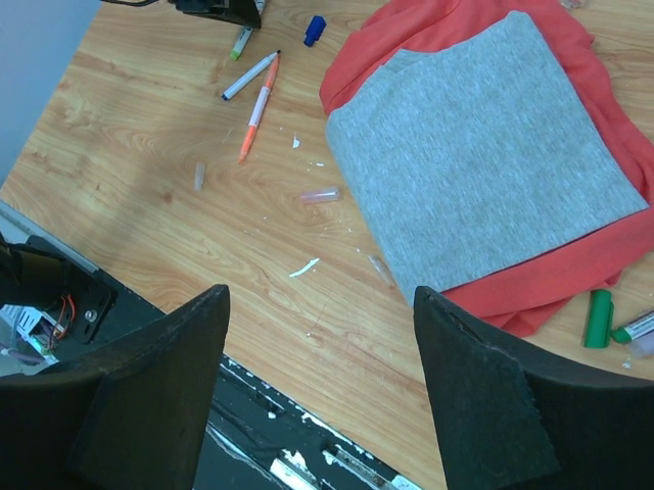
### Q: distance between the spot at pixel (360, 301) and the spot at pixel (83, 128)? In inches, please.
around 19.7 in

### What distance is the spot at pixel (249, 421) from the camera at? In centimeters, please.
around 36.2 cm

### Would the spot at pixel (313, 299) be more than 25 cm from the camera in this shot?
yep

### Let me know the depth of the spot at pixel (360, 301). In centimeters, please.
around 35.0 cm

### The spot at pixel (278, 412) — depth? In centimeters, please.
around 35.4 cm

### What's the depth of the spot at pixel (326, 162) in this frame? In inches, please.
around 15.8 in

